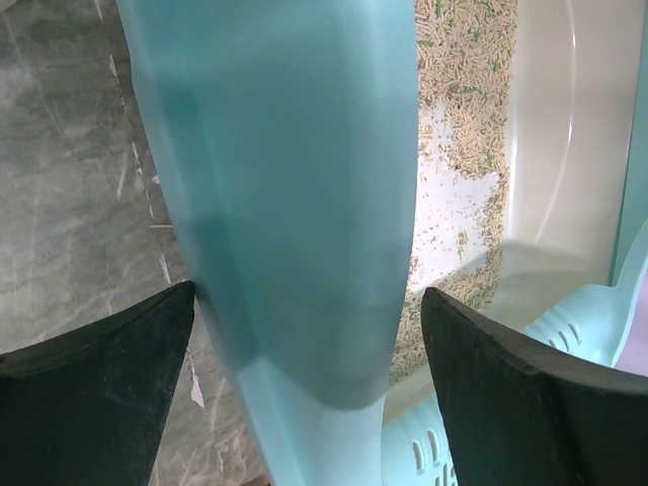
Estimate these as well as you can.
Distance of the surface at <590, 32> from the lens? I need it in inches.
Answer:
Approx. 11.8 inches.
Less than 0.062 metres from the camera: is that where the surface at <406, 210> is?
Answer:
No.
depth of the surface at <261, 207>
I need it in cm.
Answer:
Approx. 11.8 centimetres.
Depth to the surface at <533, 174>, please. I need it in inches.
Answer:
Approx. 14.3 inches.
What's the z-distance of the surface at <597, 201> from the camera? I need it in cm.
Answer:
Approx. 32.5 centimetres.
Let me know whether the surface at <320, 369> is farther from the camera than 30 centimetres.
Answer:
No.
